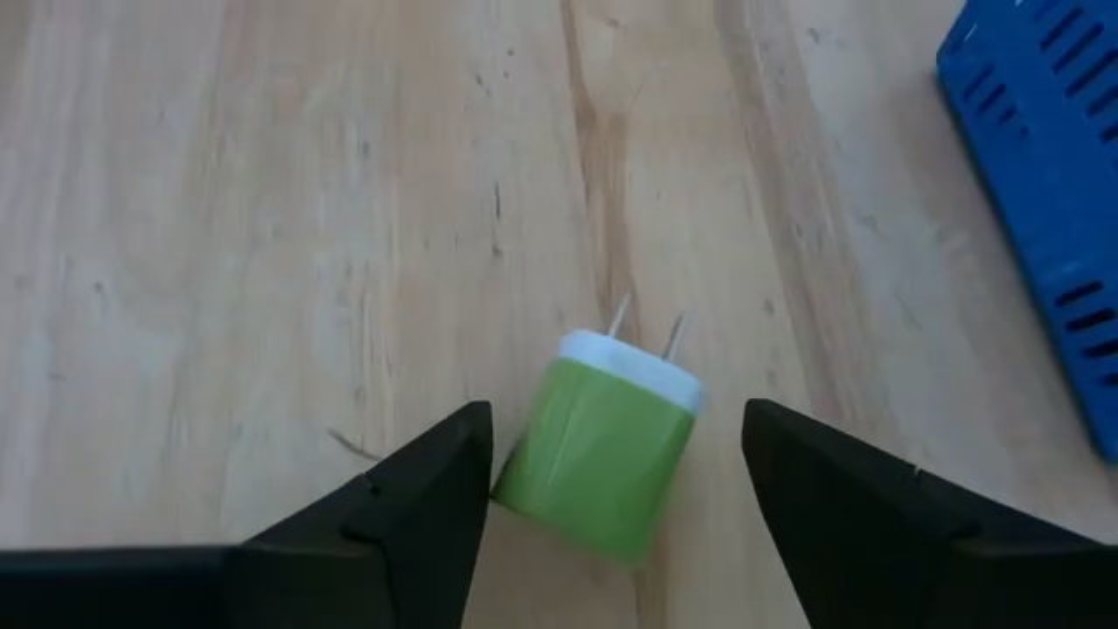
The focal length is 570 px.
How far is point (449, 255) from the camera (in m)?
0.13
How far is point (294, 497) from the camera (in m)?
0.11
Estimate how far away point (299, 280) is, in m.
0.13
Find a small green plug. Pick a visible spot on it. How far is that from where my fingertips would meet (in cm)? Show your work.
Where the fingertips would meet: at (616, 419), depth: about 11.0 cm
Small green plug: at (598, 453), depth: about 9.3 cm
Forward = object depth - fingertip depth = 9.3 - 11.0 = -1.7 cm
Right of the fingertips: about -0.4 cm
Down from the fingertips: about 0.3 cm
Straight-line distance = sqrt(forward^2 + right^2 + down^2) = sqrt((-1.7)^2 + (-0.4)^2 + 0.3^2) = 1.8 cm
